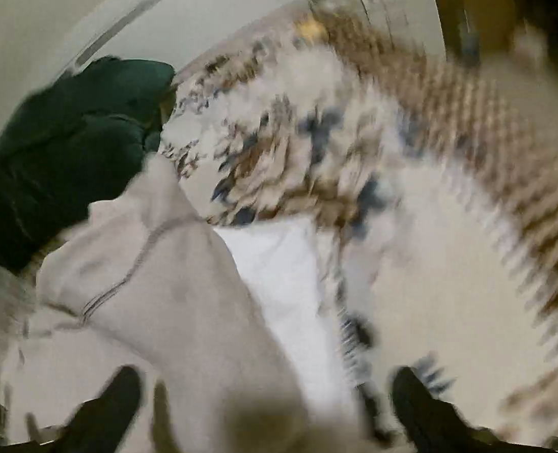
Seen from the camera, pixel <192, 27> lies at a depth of 92.5 cm.
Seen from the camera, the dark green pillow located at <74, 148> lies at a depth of 57.8 cm.
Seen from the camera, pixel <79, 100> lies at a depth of 60.9 cm.
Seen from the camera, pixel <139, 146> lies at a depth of 63.3 cm.
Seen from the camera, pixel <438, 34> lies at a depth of 92.0 cm.
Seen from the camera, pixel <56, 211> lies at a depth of 62.0 cm.
